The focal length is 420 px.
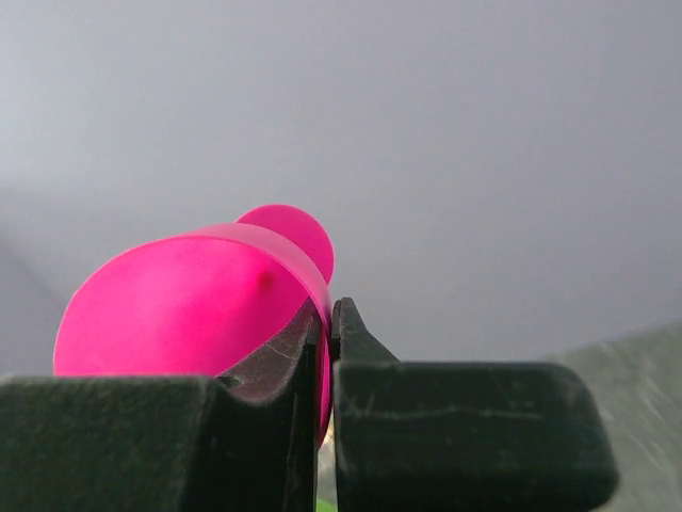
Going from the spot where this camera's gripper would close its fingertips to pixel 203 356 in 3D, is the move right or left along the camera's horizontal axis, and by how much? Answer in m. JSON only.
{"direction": "left", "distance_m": 0.051}

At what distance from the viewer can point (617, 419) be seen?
595mm

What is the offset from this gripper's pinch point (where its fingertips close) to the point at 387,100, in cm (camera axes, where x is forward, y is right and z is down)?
(43.8, 5.7, -23.0)

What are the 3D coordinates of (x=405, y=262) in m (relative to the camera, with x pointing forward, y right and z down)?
(0.714, 0.096, 0.017)

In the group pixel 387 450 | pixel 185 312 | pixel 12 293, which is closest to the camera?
pixel 387 450

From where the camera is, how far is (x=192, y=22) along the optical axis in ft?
1.92

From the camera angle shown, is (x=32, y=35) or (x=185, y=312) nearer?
(x=185, y=312)

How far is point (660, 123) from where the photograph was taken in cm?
52.2

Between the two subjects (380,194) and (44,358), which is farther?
(44,358)

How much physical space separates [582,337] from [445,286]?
0.830ft

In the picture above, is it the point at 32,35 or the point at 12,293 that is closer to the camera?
the point at 32,35

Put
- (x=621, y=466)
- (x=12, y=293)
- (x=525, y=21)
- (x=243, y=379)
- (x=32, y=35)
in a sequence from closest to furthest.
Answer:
(x=243, y=379)
(x=525, y=21)
(x=621, y=466)
(x=32, y=35)
(x=12, y=293)

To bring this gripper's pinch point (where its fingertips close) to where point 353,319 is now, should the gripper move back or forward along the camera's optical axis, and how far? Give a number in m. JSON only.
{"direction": "back", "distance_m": 0.026}

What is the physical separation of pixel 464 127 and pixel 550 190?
15.6cm

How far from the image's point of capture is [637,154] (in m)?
0.55

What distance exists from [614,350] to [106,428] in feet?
2.68

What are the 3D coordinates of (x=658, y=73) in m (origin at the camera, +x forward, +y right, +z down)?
(0.495, 0.369, -0.215)

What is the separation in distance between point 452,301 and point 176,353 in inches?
25.04

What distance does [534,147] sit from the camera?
0.57 m

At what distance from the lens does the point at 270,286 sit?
16.7 cm

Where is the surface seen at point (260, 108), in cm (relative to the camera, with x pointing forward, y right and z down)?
(62.9, -13.3, -21.8)

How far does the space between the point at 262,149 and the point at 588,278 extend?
0.56m

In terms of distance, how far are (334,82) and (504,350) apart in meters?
0.55

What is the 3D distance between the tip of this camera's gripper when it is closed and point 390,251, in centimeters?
56.4

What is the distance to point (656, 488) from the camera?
19.83 inches

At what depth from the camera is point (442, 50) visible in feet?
1.77

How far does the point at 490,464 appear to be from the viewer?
0.097 feet
